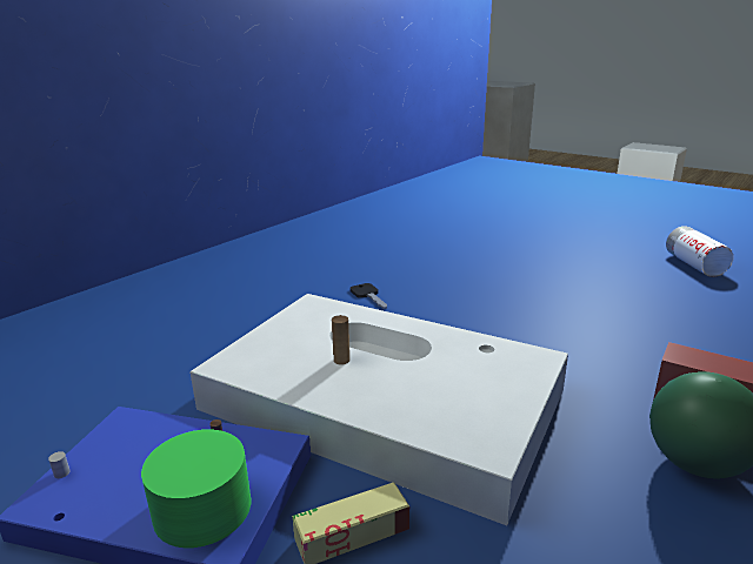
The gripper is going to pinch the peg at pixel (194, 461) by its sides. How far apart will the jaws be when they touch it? 1.8 in.
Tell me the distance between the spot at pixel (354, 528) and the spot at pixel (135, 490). 4.6 in.
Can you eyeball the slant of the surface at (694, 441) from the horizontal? 79°.
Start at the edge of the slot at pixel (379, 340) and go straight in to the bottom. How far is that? 0.6 in.
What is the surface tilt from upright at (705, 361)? 90°.
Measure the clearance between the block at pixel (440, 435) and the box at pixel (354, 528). 0.6 in.
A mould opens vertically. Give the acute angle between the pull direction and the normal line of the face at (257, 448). 0°.
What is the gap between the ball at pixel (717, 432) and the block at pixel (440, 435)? 2.1 in.
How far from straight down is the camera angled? 66°.
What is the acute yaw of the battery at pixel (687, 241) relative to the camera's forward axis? 6°.
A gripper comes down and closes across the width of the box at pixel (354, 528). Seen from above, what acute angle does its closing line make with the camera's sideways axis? 67°.
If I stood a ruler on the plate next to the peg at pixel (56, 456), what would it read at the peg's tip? 0.4 in.
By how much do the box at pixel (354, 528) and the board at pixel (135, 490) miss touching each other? 0.5 in.
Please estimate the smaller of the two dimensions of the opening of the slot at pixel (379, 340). 1.4 in.
